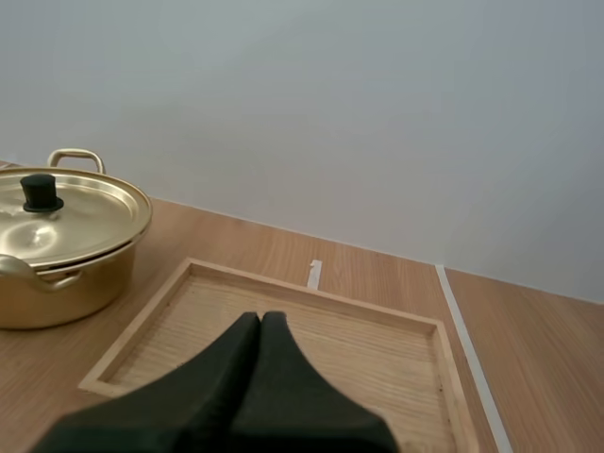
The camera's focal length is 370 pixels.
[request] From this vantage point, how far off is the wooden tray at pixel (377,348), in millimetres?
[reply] approximately 327 mm
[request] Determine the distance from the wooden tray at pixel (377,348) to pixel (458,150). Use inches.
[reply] approximately 10 in
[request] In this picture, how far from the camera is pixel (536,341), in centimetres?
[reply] approximately 39 cm
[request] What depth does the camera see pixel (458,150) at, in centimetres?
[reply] approximately 43 cm
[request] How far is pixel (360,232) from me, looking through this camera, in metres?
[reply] approximately 0.50 m
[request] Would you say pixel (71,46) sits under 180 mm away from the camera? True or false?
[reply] false
